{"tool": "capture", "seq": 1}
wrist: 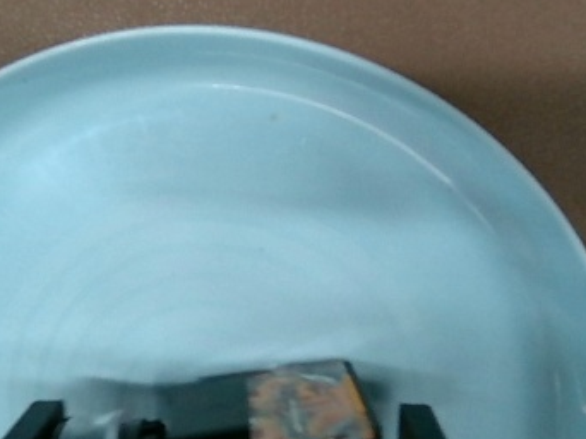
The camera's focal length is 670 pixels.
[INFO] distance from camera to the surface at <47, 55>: 13cm
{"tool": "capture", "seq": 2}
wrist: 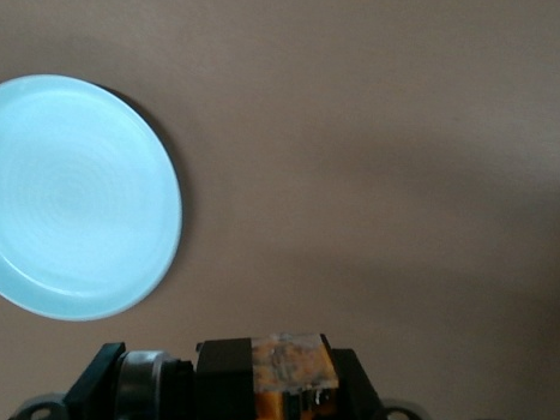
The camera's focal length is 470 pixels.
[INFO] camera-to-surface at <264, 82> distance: 32cm
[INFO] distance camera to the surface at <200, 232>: 35cm
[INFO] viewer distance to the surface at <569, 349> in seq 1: 15cm
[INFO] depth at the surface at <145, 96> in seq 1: 14cm
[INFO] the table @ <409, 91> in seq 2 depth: 32cm
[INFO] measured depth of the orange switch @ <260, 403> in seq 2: 13cm
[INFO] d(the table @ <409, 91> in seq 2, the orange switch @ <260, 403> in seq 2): 26cm
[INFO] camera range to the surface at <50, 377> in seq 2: 39cm
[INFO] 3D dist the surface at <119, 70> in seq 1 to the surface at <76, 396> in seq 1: 8cm
